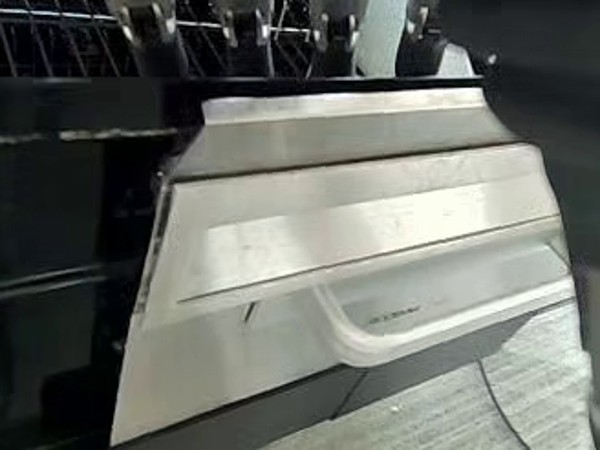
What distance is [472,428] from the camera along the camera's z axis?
78.9cm

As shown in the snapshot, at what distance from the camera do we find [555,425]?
836 mm

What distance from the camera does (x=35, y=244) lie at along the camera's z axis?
0.117 metres

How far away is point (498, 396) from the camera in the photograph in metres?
0.842

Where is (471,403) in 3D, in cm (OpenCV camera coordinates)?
(25.3, 26.3, 81.9)

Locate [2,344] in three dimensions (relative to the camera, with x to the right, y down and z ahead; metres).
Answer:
(-0.073, 0.029, 0.145)

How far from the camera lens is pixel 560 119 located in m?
0.057

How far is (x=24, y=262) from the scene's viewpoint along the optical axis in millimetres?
122

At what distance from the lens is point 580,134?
56 mm

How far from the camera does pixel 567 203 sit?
0.062 meters

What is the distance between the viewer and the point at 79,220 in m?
0.116

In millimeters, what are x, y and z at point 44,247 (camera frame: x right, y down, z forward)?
(-52, 5, 119)
